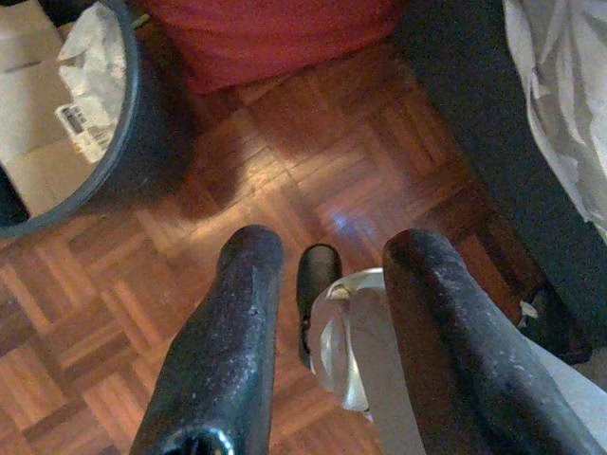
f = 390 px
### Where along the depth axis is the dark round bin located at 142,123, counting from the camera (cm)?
36.6 centimeters

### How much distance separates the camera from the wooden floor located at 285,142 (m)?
0.628 meters

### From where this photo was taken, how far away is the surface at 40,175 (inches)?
18.9 inches

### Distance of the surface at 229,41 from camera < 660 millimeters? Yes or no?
Yes

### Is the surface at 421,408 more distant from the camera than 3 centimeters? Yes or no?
Yes

